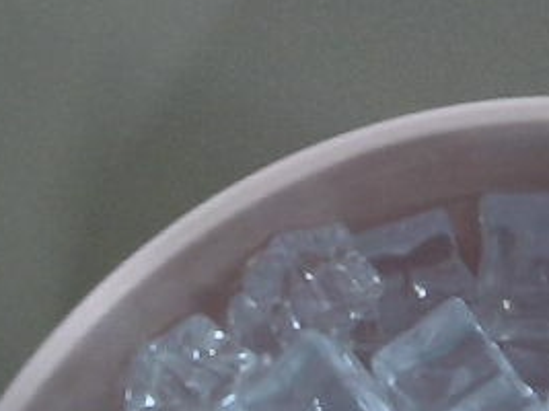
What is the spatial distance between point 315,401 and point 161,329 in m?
0.033

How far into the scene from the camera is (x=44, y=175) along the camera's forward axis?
0.770ft

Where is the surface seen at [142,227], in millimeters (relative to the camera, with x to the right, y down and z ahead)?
(-32, 5, 235)

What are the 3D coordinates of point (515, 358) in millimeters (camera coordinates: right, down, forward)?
(47, 30, 187)

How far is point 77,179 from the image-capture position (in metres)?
0.235

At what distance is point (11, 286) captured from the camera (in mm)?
235

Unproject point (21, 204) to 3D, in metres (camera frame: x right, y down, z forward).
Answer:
(-0.062, 0.000, 0.235)

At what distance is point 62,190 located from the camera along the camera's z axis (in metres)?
0.235

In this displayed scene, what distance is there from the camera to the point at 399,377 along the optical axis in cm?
18.3

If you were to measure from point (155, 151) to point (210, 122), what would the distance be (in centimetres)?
1.5

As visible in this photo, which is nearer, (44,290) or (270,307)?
(270,307)

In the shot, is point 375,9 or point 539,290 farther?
point 375,9

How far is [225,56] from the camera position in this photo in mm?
235

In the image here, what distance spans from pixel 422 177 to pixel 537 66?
0.085 meters

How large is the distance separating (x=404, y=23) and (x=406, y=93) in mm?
18

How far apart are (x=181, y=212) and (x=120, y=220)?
0.60 inches

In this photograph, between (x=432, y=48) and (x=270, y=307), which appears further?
(x=432, y=48)

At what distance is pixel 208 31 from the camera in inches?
9.24

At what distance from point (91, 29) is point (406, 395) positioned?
4.64 inches

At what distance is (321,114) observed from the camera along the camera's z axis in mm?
236

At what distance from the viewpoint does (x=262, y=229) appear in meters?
0.165
